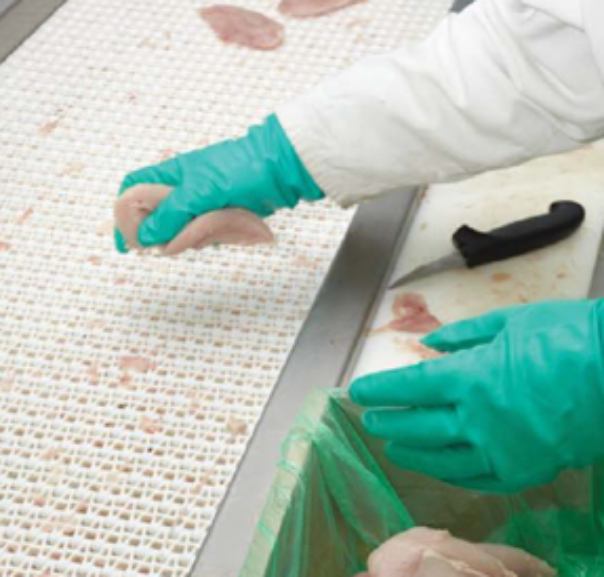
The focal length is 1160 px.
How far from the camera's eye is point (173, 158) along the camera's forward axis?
1.39 m

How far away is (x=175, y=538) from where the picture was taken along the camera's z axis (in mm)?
1117

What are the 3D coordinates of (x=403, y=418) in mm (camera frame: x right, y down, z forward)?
(90, 115, 1049)

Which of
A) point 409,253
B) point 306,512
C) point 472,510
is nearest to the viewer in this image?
point 306,512

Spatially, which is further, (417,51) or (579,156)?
(579,156)

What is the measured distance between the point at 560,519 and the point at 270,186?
0.50 metres

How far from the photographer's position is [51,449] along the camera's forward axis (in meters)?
1.21

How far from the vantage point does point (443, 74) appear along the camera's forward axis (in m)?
1.31

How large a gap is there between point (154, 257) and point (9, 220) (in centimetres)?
20

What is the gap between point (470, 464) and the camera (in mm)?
1045

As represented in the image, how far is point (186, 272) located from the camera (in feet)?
4.75

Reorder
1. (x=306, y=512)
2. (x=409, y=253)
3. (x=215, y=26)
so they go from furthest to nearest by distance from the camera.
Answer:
(x=215, y=26)
(x=409, y=253)
(x=306, y=512)

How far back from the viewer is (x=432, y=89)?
1316 mm

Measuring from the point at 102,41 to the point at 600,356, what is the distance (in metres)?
1.11

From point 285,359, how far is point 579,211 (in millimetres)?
438

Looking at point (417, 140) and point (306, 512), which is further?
point (417, 140)

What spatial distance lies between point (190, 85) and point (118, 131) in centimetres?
15

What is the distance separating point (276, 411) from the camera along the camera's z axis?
4.12 ft

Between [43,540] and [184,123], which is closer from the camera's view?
[43,540]

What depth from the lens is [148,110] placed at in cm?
170

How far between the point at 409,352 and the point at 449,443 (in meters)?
0.28

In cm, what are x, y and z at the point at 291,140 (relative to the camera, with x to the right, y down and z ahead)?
(-1, -17, 135)

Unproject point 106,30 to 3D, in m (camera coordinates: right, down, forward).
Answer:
(-0.32, -0.42, 1.87)
